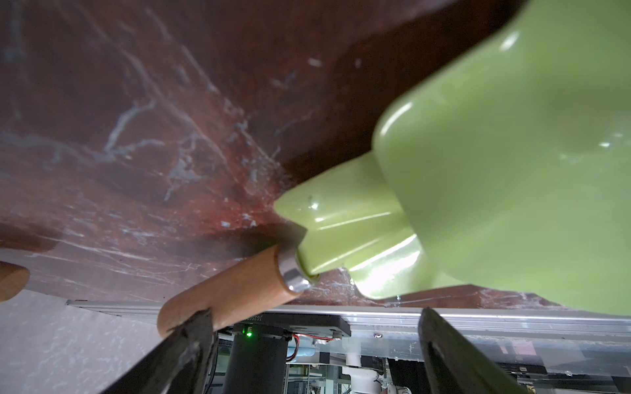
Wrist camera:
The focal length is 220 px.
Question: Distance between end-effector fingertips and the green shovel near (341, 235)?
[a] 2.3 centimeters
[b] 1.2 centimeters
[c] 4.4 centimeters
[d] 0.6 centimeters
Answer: c

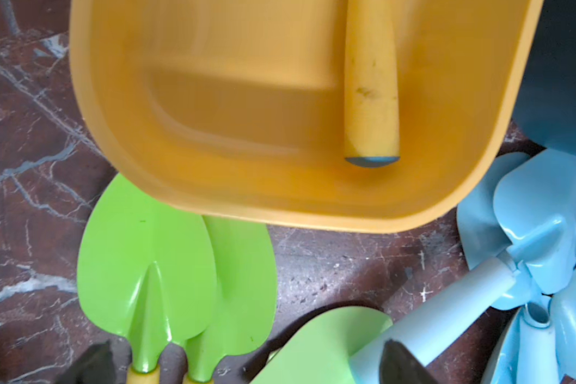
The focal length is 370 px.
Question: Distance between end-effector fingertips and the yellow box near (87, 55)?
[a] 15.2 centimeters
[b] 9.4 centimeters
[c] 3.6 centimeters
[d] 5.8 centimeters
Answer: b

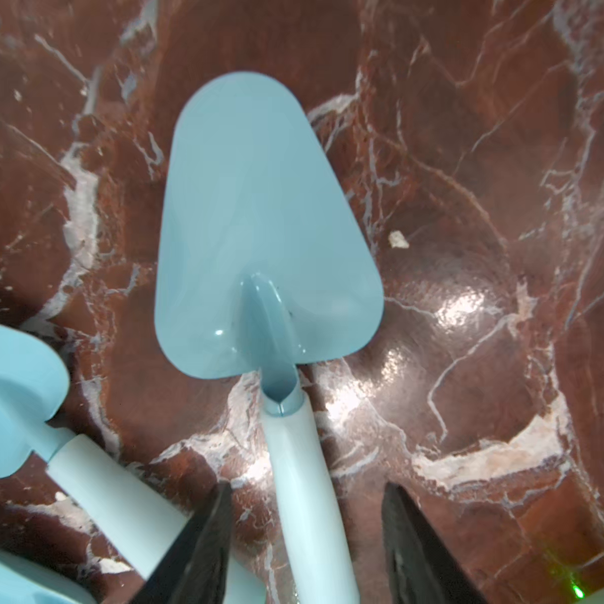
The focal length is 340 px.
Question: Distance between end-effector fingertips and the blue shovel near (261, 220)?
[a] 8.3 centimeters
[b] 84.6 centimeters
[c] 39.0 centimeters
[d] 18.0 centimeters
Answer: a

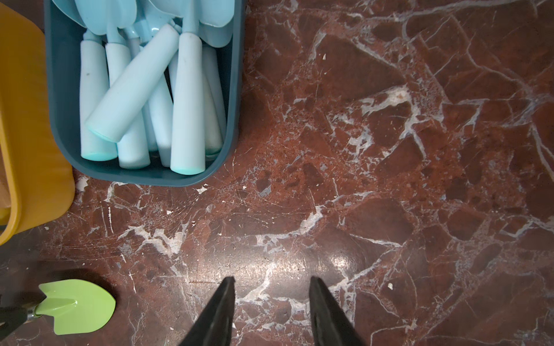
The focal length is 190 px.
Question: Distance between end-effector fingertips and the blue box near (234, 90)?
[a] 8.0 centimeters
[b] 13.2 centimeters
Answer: b

